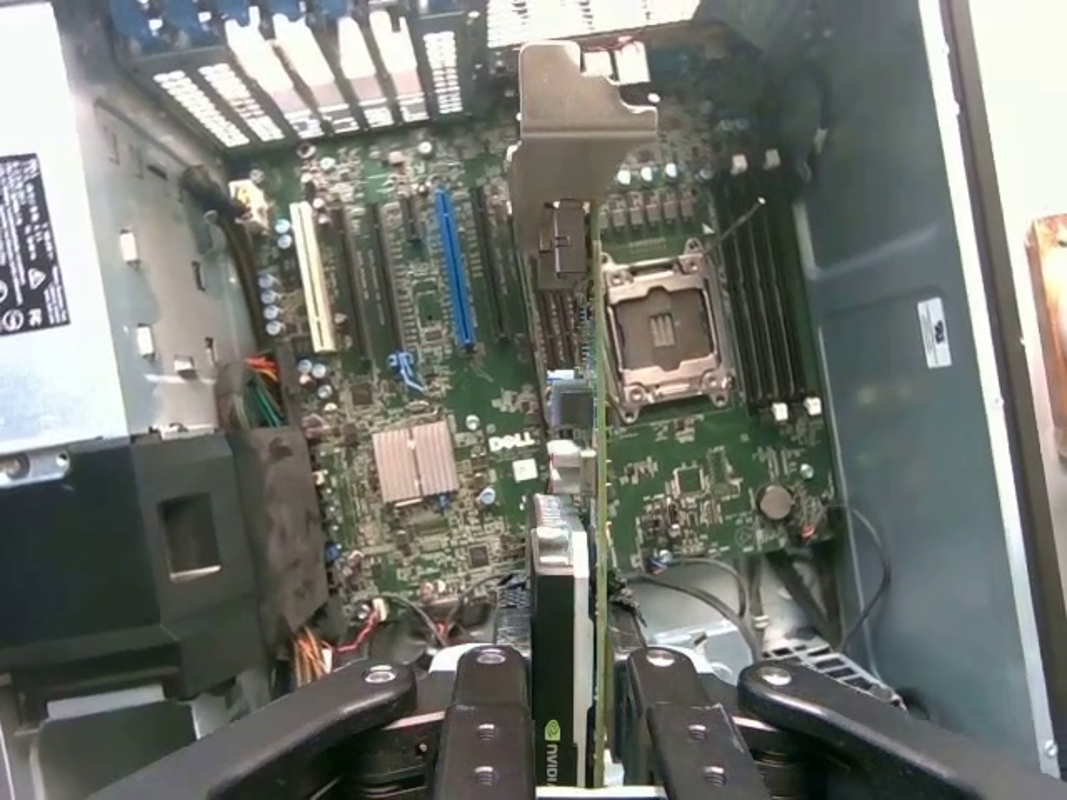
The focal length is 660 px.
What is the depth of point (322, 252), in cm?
38.6
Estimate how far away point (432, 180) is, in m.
0.39
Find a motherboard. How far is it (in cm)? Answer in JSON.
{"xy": [435, 357], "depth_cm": 39.0}
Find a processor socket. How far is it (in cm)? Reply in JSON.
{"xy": [664, 304], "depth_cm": 39.3}
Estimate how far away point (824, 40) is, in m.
0.33
